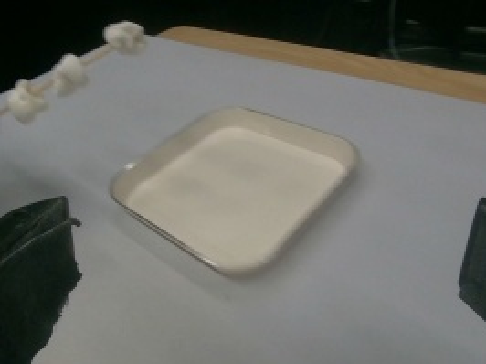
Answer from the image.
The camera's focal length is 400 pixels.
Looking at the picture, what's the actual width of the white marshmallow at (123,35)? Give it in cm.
2.2 cm
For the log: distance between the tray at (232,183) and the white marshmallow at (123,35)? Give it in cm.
13.4 cm
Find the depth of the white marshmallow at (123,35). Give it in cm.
23.1 cm
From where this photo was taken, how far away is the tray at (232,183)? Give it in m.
0.312 m
